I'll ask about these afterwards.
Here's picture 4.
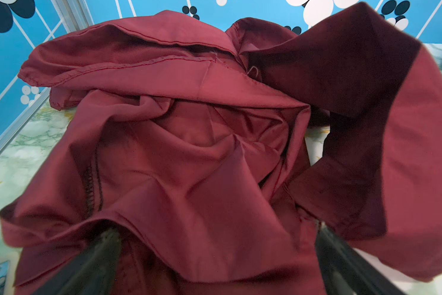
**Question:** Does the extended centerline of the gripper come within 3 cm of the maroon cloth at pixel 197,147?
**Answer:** Yes.

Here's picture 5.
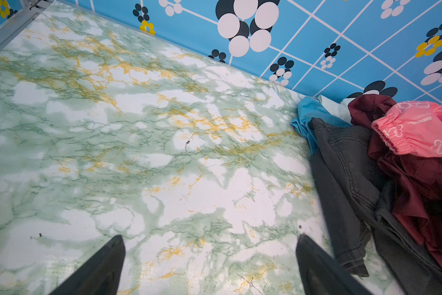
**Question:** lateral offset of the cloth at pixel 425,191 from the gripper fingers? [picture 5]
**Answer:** 37.2 cm to the right, roughly.

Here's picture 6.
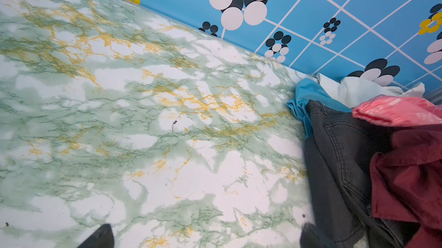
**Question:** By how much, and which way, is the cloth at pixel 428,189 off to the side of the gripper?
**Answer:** Probably 34.1 cm to the right.

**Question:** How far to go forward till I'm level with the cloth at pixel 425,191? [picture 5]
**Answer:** Approx. 17.5 cm.

